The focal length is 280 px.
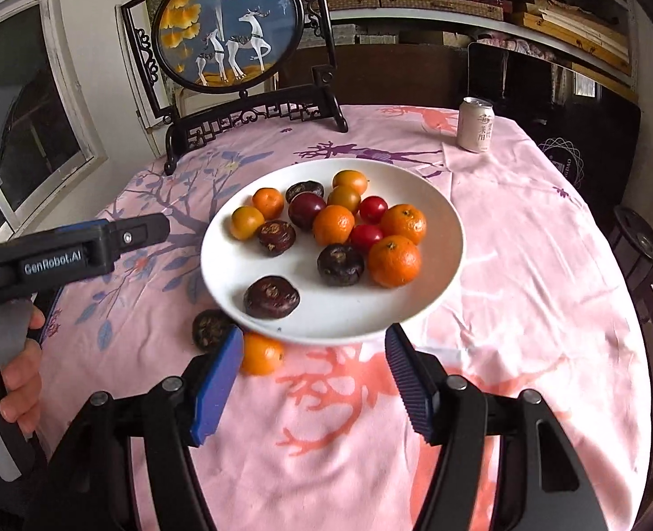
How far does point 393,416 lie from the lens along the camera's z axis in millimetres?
167

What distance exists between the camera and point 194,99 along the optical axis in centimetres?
117.9

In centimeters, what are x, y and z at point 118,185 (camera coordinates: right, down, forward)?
(-105.9, -40.3, 107.0)

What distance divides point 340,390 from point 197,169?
0.472 m

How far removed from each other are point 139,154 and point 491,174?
157.4 centimetres

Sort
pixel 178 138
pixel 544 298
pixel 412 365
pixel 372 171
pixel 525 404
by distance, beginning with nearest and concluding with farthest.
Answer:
pixel 525 404, pixel 412 365, pixel 544 298, pixel 372 171, pixel 178 138

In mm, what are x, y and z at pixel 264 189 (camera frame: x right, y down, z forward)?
(-70, -86, 300)

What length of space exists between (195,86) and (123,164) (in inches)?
40.73

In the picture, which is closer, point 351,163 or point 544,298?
point 544,298

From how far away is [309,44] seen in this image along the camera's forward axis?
95.8cm

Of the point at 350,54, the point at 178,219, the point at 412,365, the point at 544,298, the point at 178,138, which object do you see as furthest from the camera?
the point at 350,54

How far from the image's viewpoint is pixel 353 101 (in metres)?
1.058

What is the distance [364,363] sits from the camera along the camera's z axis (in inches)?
7.82

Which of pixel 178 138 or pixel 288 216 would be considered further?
pixel 178 138

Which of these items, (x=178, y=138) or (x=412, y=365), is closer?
(x=412, y=365)

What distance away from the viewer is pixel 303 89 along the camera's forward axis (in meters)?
0.489

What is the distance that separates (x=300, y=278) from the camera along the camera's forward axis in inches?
9.95

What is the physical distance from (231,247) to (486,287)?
257 mm

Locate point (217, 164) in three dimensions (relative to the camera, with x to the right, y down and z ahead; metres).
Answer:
(-0.203, -0.189, 0.463)

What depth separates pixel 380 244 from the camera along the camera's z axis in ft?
0.724

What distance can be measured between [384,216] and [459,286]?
97mm

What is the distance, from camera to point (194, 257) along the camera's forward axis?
0.978ft

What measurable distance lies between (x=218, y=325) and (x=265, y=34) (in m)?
0.535
